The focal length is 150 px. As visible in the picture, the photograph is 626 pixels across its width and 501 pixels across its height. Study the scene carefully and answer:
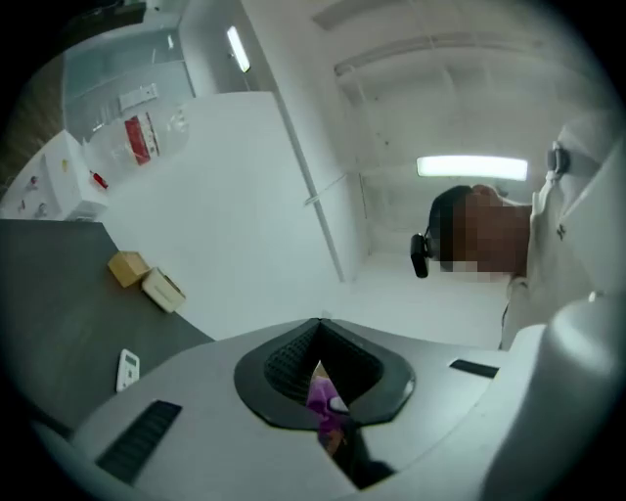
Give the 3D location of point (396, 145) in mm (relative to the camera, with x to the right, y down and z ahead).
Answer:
(1083, -1381, 1587)

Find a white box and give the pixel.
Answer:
(164,289)

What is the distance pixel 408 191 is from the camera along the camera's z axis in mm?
1795

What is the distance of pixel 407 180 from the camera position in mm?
1728

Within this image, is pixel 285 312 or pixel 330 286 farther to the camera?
pixel 330 286

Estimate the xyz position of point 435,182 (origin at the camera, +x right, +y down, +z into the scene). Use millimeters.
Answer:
(1571, -865, 1517)

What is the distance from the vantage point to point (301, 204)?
1289 mm

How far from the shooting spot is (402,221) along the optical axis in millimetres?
2076

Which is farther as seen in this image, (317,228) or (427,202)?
(427,202)

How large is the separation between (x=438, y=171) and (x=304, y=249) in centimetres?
159.3

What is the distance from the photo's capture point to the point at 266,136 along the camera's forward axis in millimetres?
910

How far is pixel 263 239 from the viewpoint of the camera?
104.2cm

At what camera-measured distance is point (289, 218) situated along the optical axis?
1.203 m

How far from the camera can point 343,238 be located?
182.0 centimetres

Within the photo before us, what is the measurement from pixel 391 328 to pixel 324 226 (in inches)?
56.32

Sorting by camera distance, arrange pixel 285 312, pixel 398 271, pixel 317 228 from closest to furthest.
pixel 285 312 < pixel 317 228 < pixel 398 271

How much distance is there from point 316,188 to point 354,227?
0.907 meters

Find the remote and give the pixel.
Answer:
(127, 369)

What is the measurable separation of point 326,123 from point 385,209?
1.482 metres
